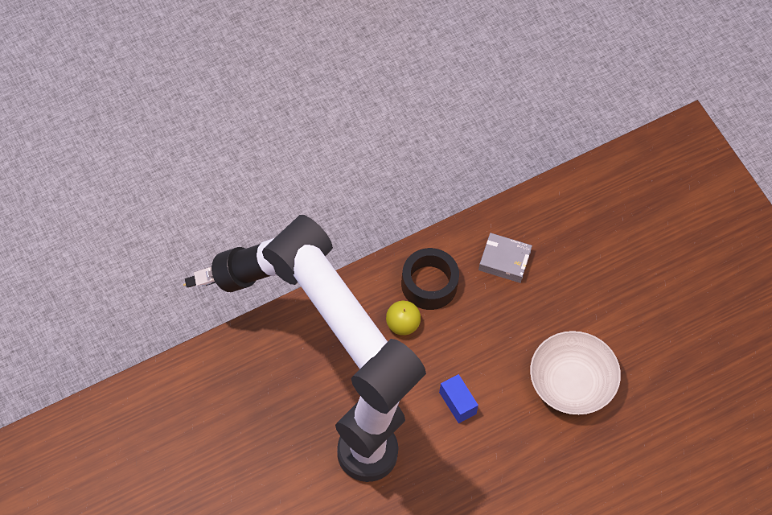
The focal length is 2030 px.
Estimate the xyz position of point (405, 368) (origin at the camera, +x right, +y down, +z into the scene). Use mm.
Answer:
(32, 180, 3306)

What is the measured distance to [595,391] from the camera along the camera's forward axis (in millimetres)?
3774

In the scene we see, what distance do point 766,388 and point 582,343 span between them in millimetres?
355

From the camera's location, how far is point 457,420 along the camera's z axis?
373.4 centimetres

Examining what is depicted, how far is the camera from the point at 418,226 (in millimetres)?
4947

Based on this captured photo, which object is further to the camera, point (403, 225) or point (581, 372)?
point (403, 225)

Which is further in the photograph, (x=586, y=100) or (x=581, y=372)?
(x=586, y=100)

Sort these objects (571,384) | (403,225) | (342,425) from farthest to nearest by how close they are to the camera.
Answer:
1. (403,225)
2. (571,384)
3. (342,425)

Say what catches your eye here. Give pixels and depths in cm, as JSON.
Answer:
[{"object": "box", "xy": [505, 257], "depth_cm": 386.6}]

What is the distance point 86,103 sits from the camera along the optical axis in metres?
5.062

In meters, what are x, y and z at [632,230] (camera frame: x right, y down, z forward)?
(0.478, -0.052, 3.937)

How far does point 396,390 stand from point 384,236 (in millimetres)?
1654

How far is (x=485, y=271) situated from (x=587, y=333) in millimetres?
238

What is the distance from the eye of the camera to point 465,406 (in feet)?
12.167

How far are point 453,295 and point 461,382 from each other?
7.71 inches

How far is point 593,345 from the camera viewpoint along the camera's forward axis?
379.1cm

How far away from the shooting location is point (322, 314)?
343.7 cm

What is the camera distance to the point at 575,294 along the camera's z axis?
12.695 feet
